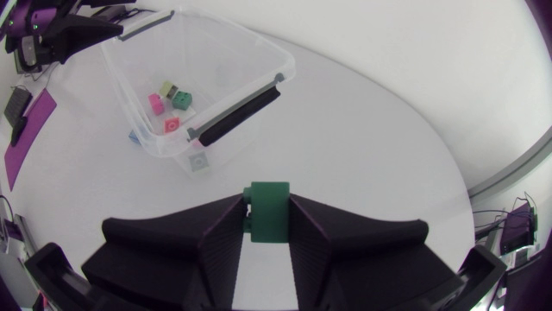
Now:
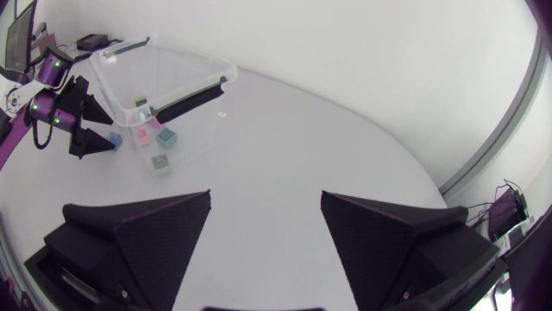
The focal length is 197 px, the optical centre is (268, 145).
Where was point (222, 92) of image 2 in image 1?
[278, 94]
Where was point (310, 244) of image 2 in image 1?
hidden
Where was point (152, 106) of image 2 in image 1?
[191, 127]
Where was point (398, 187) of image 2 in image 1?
[434, 189]
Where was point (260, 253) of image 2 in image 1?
hidden
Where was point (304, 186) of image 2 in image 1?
[350, 186]
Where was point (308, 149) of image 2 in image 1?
[356, 142]
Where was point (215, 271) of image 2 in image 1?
[259, 278]
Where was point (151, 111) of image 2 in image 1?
[190, 133]
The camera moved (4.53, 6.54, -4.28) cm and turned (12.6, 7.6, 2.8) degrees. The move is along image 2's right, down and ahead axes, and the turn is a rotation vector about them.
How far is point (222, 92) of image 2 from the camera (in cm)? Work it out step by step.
Same point in image 1: (278, 94)
Lens distortion: small
With the camera's turn undone = (278, 94) rotated by (-12.6, -7.6, -2.8) degrees = (250, 139)
Disparity in y = 139 − 92 = 47 px
Pixels from centre = 139 − 145 = -6 px
Depth = (focal length × move down − pixels from centre × move ahead) ÷ disparity = (197 × 6.54 − (-6) × (-4.28)) ÷ 47 = (1288.38 − 25.68) ÷ 47 = 1262.7 ÷ 47 = 26.9 cm
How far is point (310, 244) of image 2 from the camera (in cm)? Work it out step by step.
Same point in image 1: hidden, so can't triangulate
Depth by eye ≈ 29.9 cm
